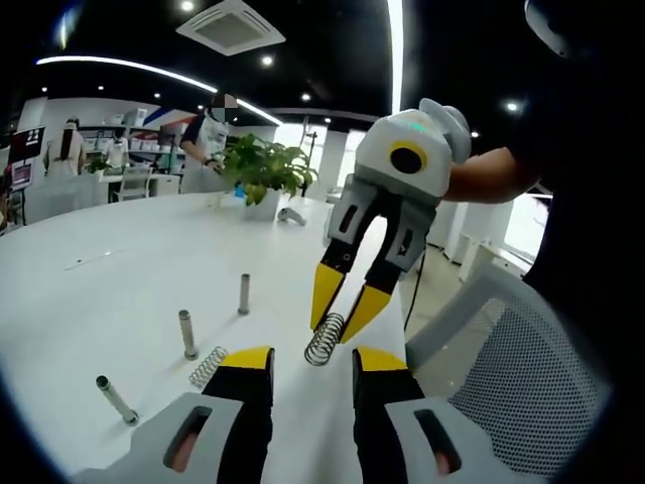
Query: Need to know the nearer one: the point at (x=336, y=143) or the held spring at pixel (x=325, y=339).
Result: The held spring at pixel (x=325, y=339).
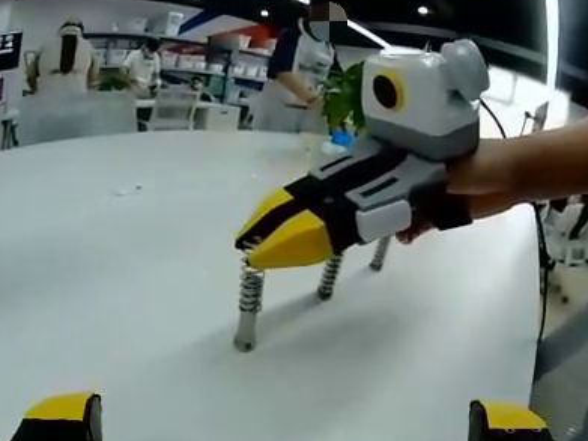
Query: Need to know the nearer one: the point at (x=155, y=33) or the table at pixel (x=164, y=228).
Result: The table at pixel (x=164, y=228).
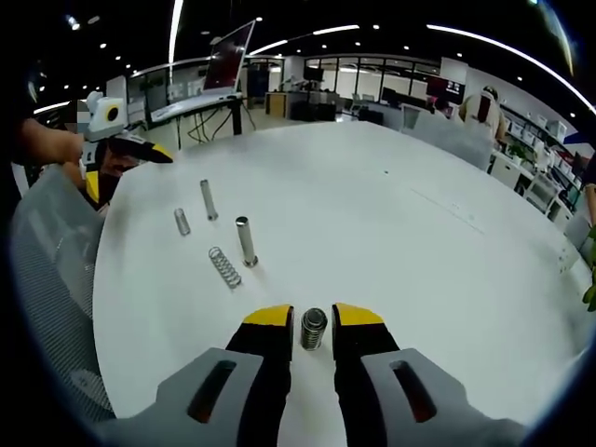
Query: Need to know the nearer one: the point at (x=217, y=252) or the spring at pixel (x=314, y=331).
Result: The spring at pixel (x=314, y=331).
